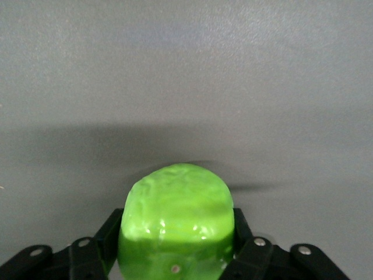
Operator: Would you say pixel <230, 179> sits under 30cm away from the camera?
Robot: yes
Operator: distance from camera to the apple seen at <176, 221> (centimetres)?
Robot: 11.3cm
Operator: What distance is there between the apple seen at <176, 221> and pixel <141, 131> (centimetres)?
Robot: 7.1cm
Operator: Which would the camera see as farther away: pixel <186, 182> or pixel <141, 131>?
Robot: pixel <141, 131>
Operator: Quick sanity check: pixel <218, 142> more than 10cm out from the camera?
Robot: yes
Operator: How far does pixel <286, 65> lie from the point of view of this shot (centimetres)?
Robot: 15.0cm
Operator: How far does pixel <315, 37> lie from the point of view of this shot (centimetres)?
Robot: 14.7cm
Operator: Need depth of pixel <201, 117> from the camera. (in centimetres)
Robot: 15.7cm
